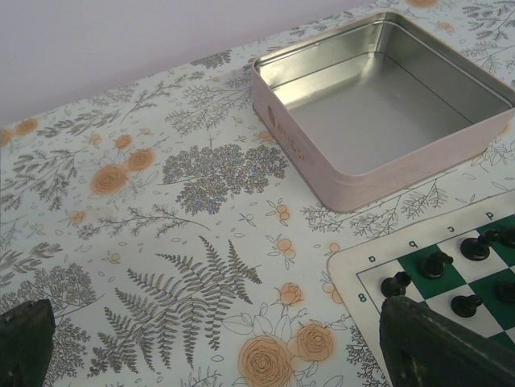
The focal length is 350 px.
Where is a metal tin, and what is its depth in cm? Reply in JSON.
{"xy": [381, 109], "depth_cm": 38.3}
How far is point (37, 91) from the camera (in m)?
0.450
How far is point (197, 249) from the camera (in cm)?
31.8
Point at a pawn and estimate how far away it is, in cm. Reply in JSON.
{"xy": [475, 246], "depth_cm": 27.8}
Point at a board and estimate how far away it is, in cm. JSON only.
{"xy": [511, 322], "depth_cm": 25.1}
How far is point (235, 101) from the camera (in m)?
0.420
